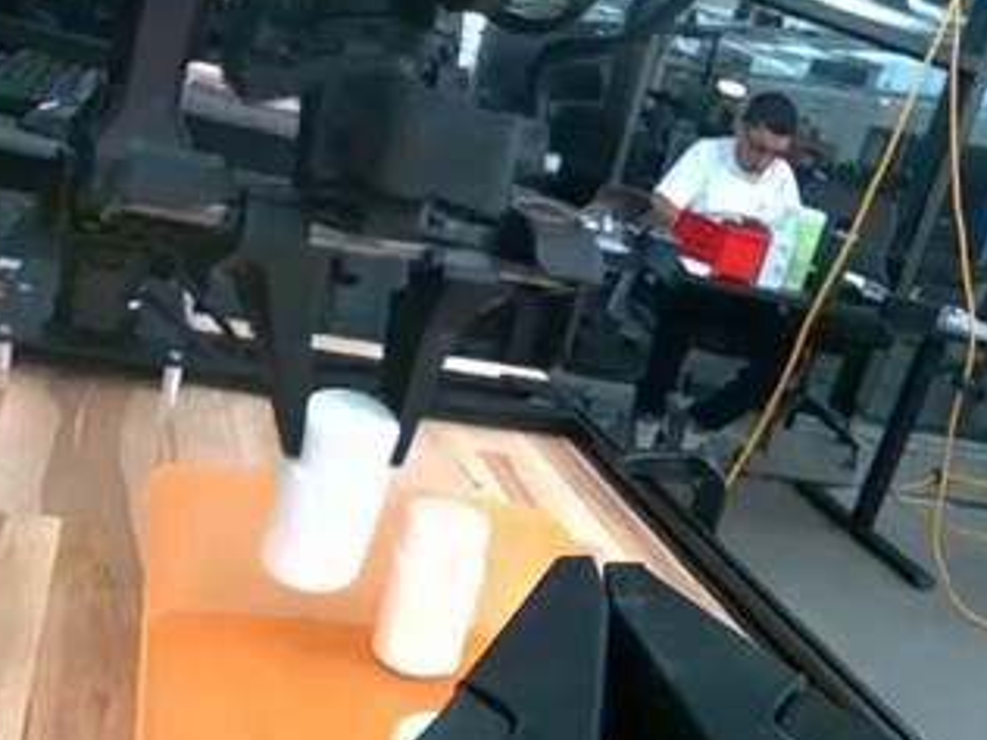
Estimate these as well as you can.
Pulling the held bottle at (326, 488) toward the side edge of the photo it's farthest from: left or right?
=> Right
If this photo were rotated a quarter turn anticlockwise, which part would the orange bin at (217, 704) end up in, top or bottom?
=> Bottom
